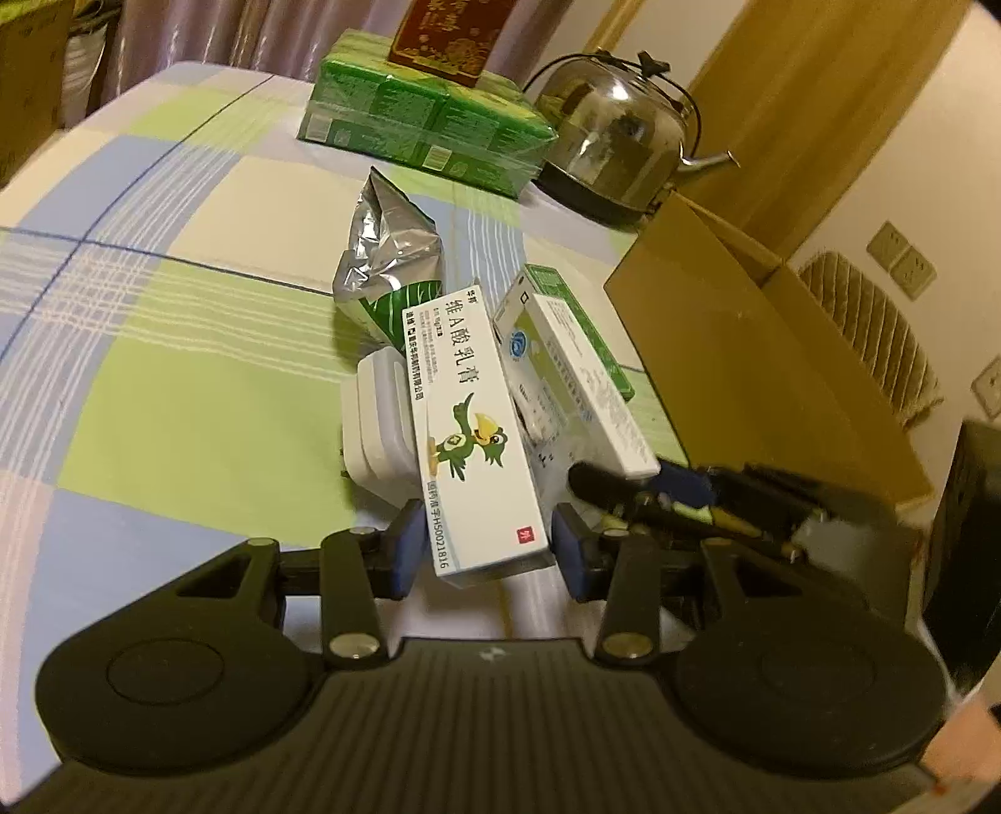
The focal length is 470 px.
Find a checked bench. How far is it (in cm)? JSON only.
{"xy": [188, 401], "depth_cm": 19.8}
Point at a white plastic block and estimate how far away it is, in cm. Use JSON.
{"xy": [375, 431], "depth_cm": 17.7}
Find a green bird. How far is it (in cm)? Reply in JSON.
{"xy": [472, 431], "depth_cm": 15.8}
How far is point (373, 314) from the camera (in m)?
0.237
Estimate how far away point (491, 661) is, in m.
0.058
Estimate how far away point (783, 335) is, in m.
0.275
